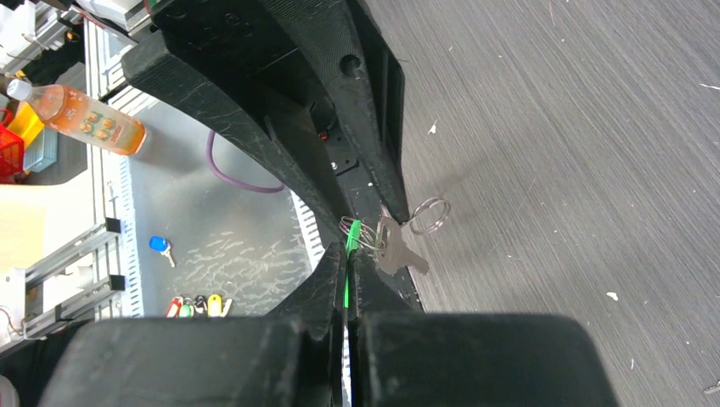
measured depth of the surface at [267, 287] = 53.7cm
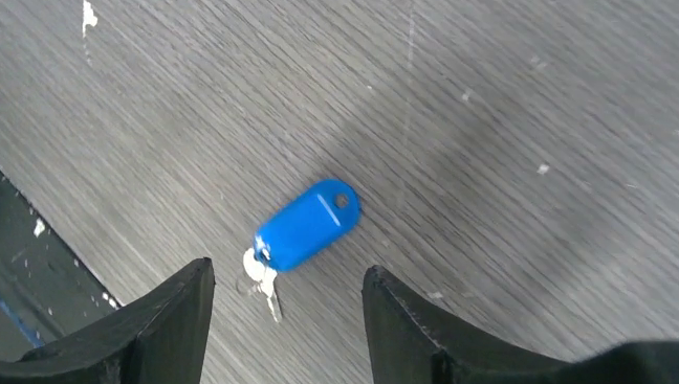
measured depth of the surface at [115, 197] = 20.4cm
